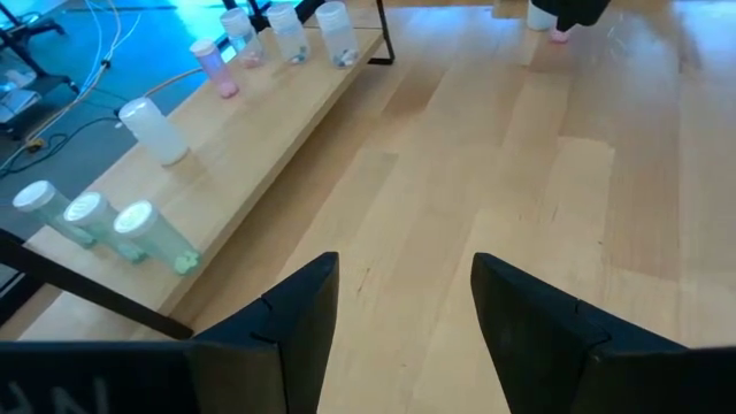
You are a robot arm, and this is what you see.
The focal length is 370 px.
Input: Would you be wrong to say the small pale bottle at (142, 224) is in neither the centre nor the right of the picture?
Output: no
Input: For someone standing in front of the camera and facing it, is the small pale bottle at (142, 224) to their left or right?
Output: right
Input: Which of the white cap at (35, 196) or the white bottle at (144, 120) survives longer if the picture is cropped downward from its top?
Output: the white cap
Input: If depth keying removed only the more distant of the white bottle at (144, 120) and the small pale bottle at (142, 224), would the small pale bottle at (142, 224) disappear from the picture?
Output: no
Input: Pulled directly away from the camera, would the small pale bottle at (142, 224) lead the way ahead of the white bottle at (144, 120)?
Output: no
